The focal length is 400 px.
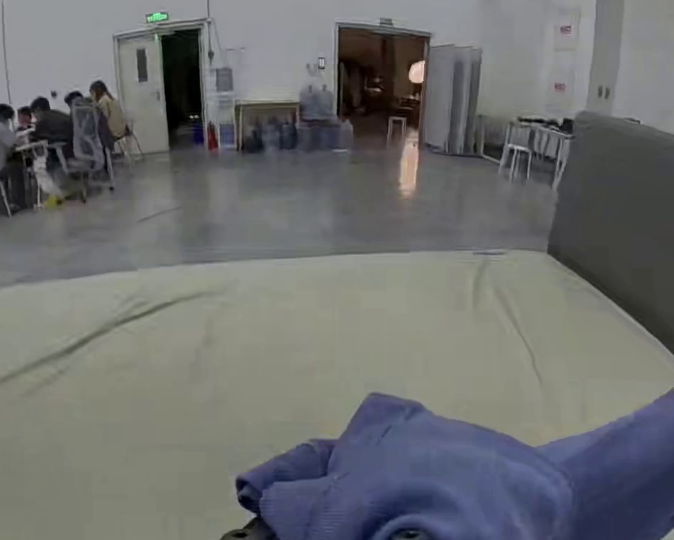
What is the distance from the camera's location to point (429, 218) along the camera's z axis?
10.717ft

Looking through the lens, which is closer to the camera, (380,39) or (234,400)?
(234,400)

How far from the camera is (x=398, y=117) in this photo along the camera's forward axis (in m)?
7.464

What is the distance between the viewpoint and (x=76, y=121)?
3.366 meters

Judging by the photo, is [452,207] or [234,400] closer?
[234,400]

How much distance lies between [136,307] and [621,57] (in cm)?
853.6

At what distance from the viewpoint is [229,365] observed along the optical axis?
69.9 cm

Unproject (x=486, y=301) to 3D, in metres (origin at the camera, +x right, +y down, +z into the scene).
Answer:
(0.372, 0.070, 0.958)

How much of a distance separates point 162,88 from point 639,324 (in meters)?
6.802

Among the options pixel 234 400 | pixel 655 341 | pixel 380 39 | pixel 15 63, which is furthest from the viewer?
pixel 380 39

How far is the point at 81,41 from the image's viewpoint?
4.968m

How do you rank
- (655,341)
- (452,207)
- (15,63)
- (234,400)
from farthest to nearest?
(15,63), (452,207), (655,341), (234,400)

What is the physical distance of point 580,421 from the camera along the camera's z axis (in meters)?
0.591

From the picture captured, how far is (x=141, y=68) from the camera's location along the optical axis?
552.4cm

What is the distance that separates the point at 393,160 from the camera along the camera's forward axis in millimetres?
5564

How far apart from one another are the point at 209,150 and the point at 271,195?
302.5cm

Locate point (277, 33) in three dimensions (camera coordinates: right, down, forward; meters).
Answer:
(-0.881, -3.802, 5.769)

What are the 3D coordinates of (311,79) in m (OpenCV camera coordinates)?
(-0.390, -3.148, 6.210)

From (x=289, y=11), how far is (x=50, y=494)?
271.34 inches

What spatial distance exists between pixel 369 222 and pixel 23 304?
2.523 m

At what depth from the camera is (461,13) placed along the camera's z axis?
20.279 ft

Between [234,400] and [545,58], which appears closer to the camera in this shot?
[234,400]

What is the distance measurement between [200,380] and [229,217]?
2.574 meters
